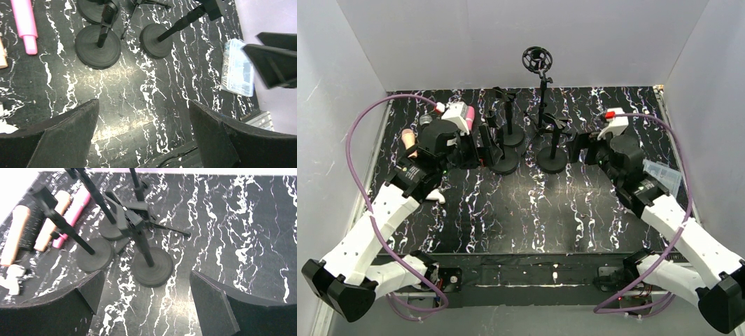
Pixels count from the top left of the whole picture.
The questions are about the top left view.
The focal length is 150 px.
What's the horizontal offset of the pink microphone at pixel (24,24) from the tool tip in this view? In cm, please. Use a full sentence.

In the left-right direction, the pink microphone at pixel (24,24) is displaced from the claw by 24.6 cm left.

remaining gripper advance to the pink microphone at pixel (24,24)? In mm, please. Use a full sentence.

The approach depth from the fingertips to the pink microphone at pixel (24,24) is about 210 mm.

